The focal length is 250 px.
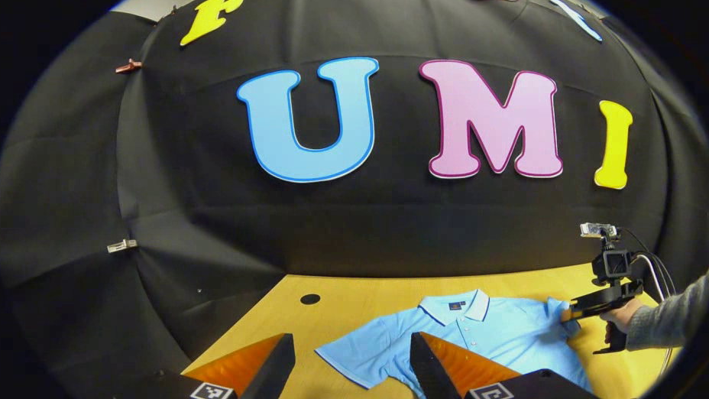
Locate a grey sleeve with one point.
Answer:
(668, 321)

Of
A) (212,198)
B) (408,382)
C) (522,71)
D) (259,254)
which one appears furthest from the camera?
(259,254)

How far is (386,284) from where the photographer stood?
63.6 cm

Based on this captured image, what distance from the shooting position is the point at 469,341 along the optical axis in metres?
0.341

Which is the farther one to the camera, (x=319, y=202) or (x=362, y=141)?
(x=319, y=202)

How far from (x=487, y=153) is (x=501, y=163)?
0.143ft

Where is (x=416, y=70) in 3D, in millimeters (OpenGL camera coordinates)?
(132, 323, -455)

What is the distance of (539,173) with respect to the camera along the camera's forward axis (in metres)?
0.455

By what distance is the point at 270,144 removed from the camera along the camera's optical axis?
535 millimetres

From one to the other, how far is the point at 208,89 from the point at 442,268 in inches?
33.26

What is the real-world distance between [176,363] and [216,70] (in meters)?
1.020

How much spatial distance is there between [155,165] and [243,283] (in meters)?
0.514

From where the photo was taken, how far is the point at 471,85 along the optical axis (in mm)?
442

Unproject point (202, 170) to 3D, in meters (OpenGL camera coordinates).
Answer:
(-0.419, 0.102, -0.585)

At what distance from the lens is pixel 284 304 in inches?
22.26

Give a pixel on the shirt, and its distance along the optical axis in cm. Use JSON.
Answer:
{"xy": [477, 332], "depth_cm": 36.1}

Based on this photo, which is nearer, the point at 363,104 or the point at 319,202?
the point at 363,104

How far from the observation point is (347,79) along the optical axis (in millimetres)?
473

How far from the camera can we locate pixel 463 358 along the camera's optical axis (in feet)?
0.306
